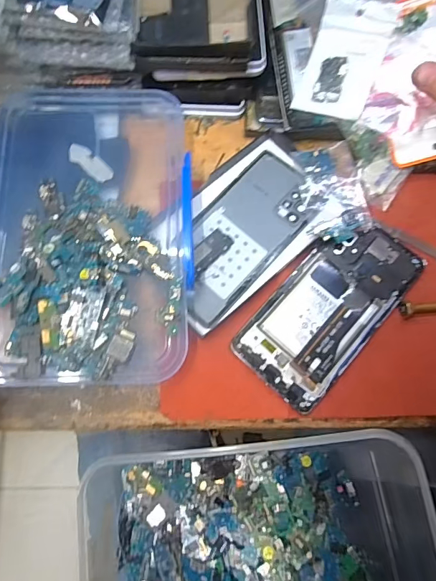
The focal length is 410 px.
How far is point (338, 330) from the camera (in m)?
0.324
